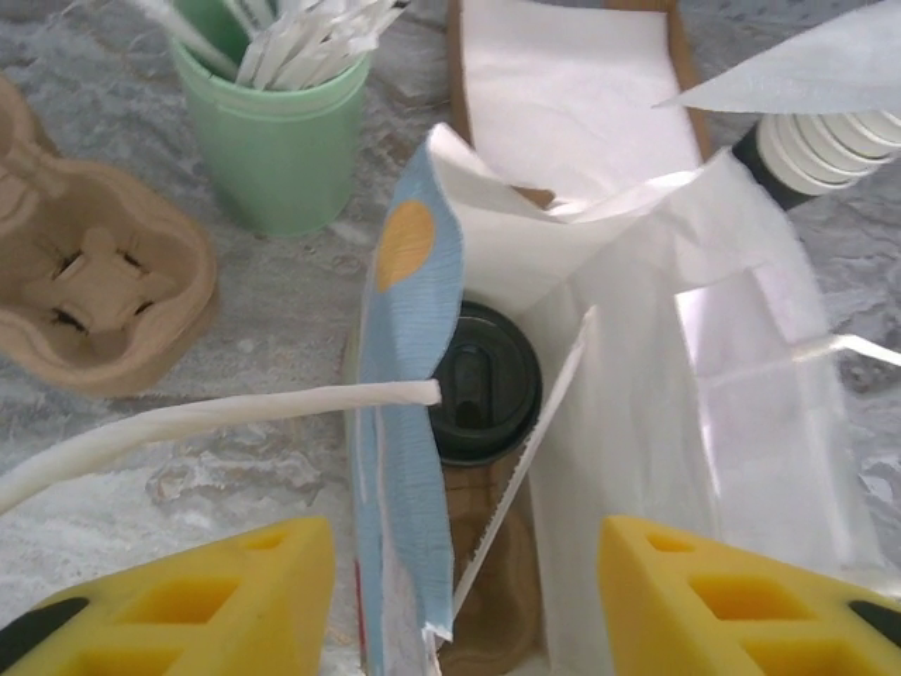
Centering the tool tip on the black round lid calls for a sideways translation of 0.4 inches right.
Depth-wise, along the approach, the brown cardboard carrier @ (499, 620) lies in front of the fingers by 6.9 inches.
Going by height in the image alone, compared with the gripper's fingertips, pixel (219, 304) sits higher.
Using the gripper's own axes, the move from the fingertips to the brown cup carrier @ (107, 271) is 8.0 inches left, 1.1 inches down and 8.9 inches forward.
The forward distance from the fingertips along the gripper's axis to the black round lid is 7.1 inches.
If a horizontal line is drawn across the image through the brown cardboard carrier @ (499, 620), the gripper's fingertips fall above it.
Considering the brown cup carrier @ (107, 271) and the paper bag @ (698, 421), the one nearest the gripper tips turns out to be the paper bag.
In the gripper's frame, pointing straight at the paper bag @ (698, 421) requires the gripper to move down.
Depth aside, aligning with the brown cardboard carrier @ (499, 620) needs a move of 0.9 inches right and 9.8 inches down.
